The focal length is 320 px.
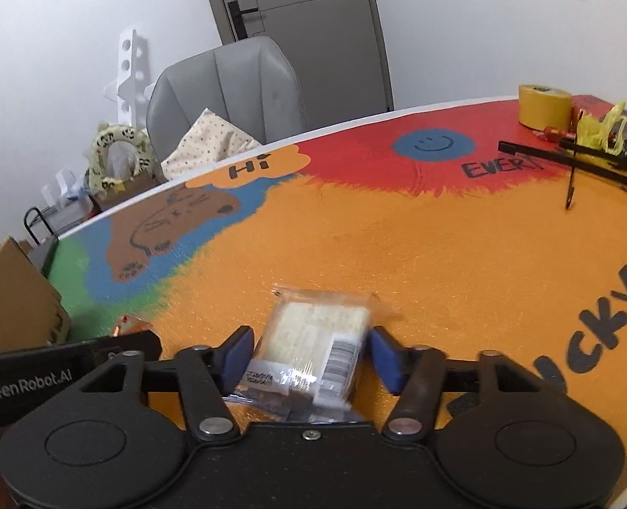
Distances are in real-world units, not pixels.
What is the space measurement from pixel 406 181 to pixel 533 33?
820 mm

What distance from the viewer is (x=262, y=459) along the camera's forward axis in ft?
0.16

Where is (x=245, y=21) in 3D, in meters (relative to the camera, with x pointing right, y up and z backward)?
(-0.365, 1.258, -1.382)

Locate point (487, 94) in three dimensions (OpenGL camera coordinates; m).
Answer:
(0.623, 0.575, -0.931)

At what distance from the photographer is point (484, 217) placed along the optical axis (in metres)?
0.23

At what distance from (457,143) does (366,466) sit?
362 millimetres

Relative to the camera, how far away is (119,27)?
1199 millimetres

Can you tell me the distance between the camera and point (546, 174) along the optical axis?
25.2cm

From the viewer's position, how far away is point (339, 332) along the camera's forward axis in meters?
0.14

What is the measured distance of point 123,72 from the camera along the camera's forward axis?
51.41 inches

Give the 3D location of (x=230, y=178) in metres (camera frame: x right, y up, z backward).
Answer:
(-0.100, 0.093, -0.377)

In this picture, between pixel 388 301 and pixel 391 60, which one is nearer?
pixel 388 301

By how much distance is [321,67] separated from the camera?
1.64 meters

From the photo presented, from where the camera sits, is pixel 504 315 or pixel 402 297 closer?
pixel 504 315

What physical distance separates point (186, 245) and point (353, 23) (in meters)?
1.82

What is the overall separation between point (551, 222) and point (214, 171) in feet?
1.28

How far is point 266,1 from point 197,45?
44.3 cm

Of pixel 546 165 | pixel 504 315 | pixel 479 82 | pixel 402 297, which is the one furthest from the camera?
pixel 479 82

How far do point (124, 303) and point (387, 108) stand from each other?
199.6cm

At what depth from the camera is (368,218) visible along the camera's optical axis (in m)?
0.26

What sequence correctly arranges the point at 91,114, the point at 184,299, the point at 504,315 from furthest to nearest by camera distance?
1. the point at 91,114
2. the point at 184,299
3. the point at 504,315

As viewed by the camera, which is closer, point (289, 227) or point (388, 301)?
point (388, 301)

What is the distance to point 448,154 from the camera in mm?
312
